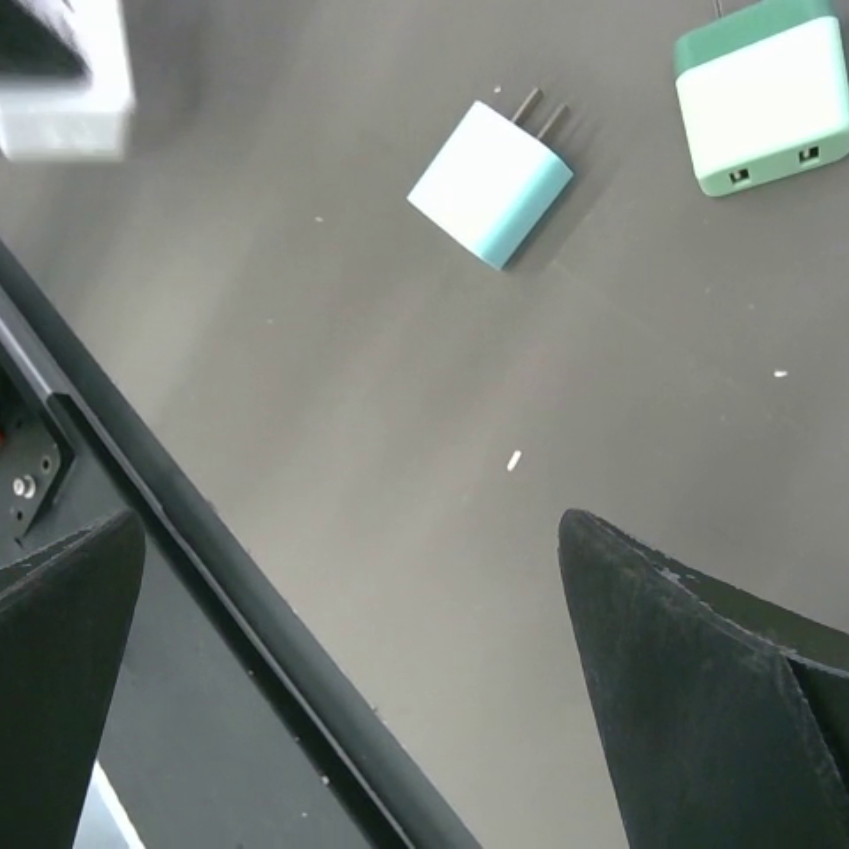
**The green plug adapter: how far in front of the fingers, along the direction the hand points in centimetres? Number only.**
12.1

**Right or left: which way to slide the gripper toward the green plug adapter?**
right

